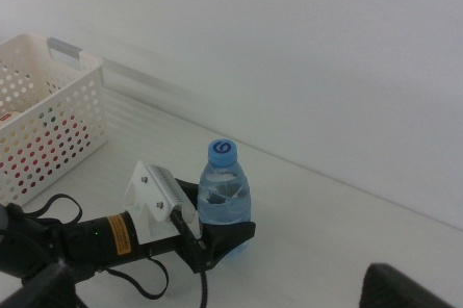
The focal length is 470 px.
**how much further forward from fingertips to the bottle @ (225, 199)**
Approx. 376 millimeters.

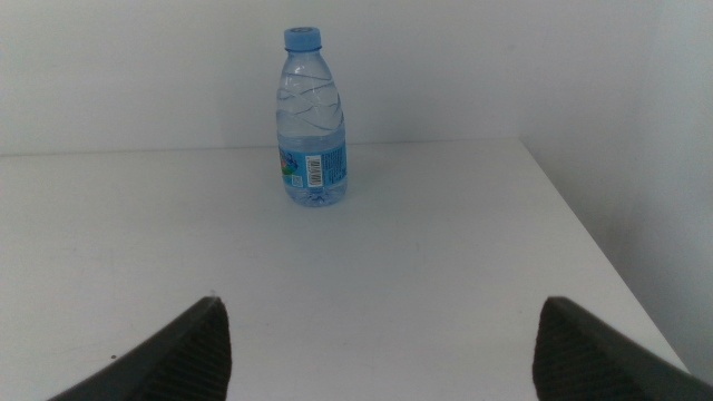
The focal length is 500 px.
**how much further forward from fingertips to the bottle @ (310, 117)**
Approx. 360 millimeters.

